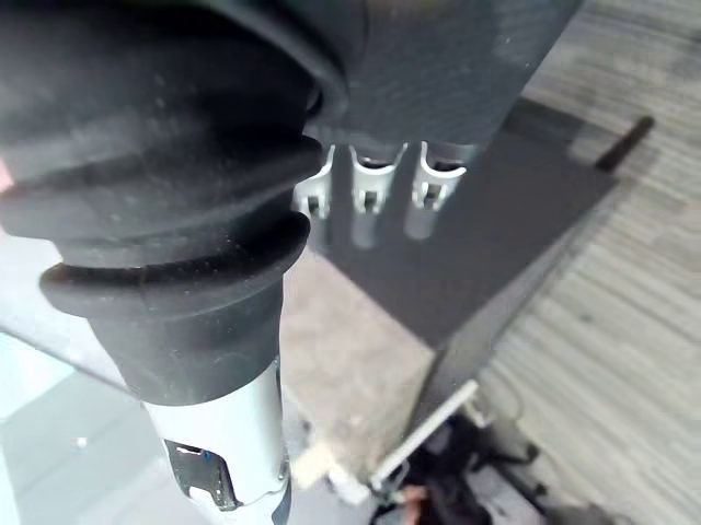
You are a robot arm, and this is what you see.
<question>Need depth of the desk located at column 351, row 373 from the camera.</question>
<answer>about 409 mm</answer>
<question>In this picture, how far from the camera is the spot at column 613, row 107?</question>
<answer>about 575 mm</answer>
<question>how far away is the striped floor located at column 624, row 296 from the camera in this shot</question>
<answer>about 796 mm</answer>
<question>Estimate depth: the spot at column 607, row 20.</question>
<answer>about 505 mm</answer>
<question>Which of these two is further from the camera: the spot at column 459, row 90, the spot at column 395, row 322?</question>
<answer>the spot at column 395, row 322</answer>
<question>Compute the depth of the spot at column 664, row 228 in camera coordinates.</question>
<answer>about 633 mm</answer>
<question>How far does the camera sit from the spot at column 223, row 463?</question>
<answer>about 85 mm</answer>
